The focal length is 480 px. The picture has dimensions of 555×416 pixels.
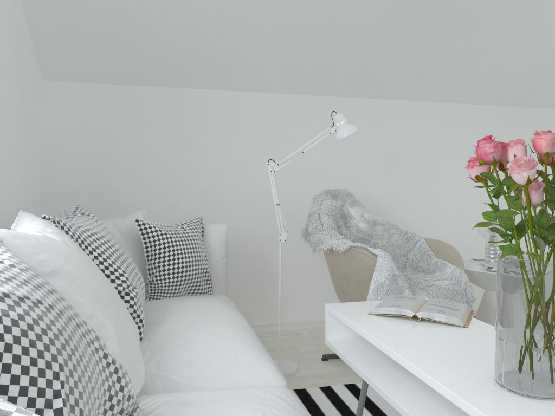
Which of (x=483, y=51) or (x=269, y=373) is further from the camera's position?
(x=483, y=51)

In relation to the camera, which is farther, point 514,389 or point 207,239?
point 207,239

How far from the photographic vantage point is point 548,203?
1.18m

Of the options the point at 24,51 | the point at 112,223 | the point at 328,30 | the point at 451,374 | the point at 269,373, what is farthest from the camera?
the point at 328,30

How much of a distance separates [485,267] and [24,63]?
8.97 feet

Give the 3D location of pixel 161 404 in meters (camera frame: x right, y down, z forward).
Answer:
(-0.28, 0.47, 1.15)

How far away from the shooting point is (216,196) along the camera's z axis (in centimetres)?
327

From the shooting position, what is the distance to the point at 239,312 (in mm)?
2186

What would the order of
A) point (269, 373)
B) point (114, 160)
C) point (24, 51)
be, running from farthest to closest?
1. point (114, 160)
2. point (24, 51)
3. point (269, 373)

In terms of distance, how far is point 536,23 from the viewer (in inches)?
121

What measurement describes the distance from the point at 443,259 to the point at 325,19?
5.08 ft

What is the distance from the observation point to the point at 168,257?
2.23 metres

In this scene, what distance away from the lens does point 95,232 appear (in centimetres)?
169

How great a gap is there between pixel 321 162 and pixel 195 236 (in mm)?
1356

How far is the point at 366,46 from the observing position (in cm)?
306

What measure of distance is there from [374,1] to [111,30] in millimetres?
1509

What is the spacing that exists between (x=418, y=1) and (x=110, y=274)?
2314 mm

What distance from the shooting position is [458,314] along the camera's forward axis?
1.66 meters

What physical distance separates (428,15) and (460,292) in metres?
1.65

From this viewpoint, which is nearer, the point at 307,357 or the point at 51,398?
the point at 51,398

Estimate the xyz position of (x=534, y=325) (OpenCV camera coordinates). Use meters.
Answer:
(0.56, 0.26, 1.05)

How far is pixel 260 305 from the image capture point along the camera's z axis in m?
3.39

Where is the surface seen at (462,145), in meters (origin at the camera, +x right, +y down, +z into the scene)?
(1.43, -0.49, 3.73)
